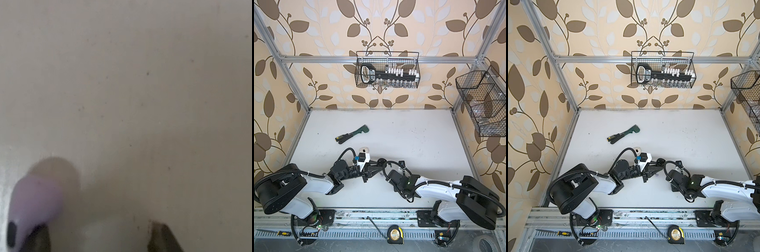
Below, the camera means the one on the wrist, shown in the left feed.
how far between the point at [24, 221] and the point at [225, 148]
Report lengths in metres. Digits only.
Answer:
0.067
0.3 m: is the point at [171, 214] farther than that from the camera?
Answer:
No.
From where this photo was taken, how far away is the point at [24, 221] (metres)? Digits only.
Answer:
0.093
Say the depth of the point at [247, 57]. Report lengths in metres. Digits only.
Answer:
0.101
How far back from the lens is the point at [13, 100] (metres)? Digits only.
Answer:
0.097
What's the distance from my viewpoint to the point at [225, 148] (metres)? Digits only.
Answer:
0.105
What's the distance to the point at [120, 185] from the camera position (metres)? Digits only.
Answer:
0.104
